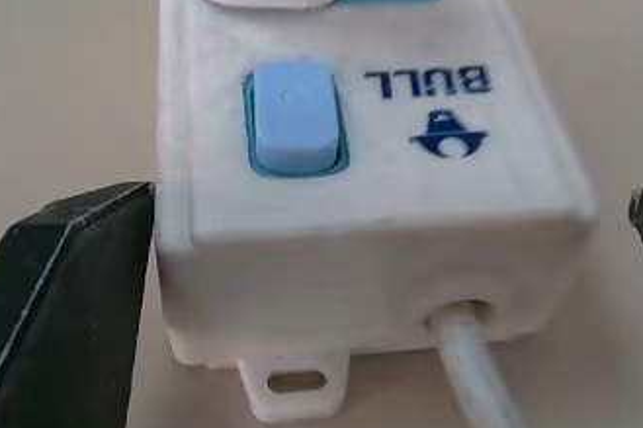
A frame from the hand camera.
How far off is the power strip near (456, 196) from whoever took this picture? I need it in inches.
3.6 inches
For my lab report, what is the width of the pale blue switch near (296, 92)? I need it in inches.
0.4 inches
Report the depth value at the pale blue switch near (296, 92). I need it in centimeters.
9.9 centimeters
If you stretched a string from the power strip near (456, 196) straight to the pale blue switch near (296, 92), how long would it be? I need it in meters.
0.024 meters
